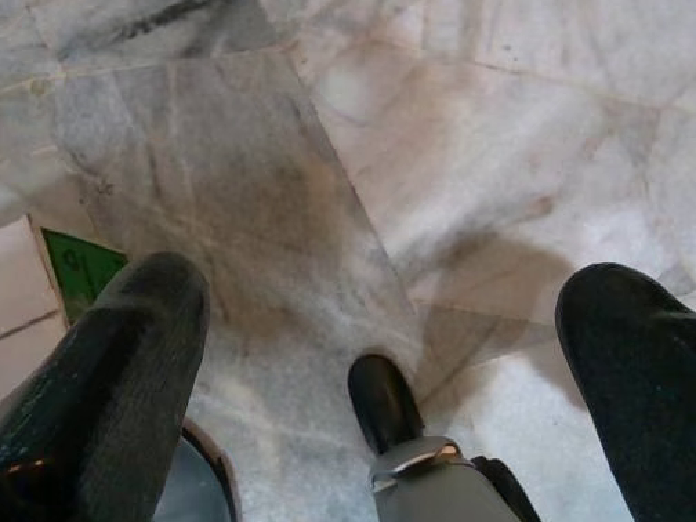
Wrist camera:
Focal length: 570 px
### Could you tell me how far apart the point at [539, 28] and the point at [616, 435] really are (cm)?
My estimate is 71.3 cm.

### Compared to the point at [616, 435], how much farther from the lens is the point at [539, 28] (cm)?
It's 60.7 cm deeper.

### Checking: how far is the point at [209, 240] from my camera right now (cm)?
The depth is 69.7 cm.

